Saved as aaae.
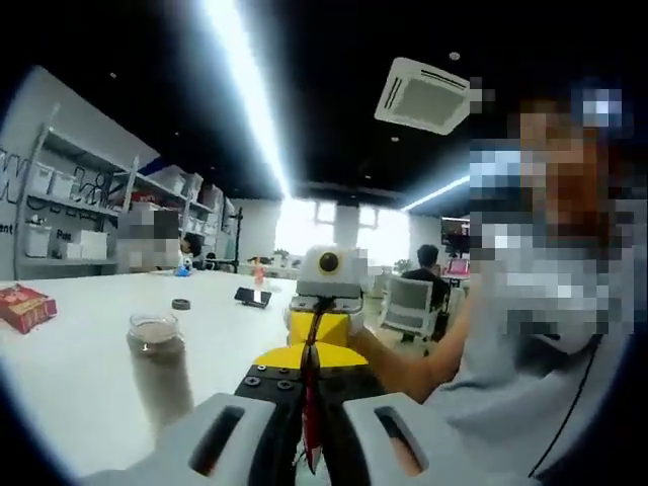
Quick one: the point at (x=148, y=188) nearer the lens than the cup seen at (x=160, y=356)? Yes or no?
no

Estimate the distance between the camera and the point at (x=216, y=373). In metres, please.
around 0.33 m

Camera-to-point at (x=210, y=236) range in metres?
around 4.45 m

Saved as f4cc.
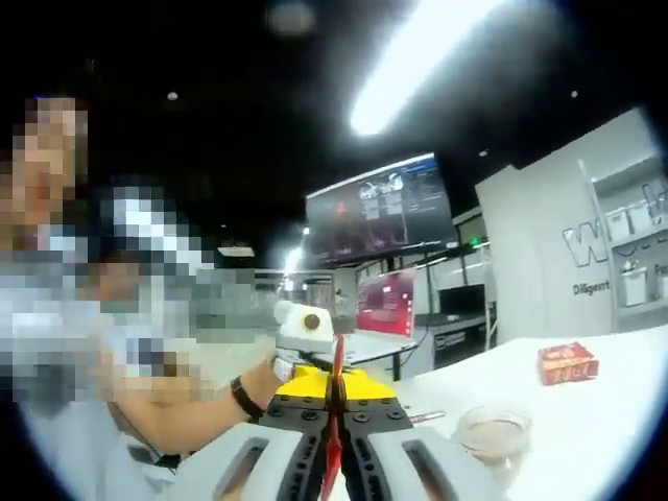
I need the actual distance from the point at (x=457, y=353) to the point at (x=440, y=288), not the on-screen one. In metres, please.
around 2.24 m

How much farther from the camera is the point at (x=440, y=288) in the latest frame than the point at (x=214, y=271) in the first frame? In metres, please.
2.25 m

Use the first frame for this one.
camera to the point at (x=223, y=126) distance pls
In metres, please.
around 2.43 m

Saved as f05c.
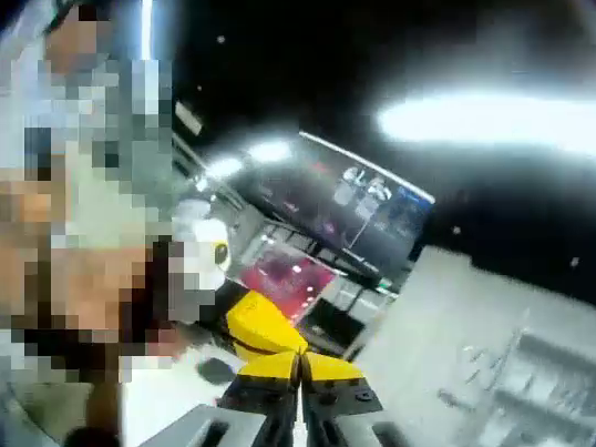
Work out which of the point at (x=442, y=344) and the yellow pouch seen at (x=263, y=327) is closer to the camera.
the yellow pouch seen at (x=263, y=327)

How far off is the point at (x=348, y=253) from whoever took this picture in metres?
around 0.70 m

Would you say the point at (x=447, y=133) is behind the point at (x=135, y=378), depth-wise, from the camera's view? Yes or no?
yes

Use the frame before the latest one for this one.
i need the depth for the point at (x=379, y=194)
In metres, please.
around 0.77 m

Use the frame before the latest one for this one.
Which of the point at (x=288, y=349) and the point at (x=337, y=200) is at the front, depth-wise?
the point at (x=288, y=349)

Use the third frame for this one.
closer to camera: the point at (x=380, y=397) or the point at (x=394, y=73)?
the point at (x=394, y=73)

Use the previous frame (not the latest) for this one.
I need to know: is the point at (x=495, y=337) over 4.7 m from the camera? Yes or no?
no

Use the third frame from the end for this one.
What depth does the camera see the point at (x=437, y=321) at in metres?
around 2.32 m

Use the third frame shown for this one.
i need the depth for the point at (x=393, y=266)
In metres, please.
around 0.65 m

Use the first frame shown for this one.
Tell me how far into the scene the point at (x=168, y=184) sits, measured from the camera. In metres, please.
around 2.83 m

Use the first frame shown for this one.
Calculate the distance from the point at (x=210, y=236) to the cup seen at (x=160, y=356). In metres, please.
around 4.88 m

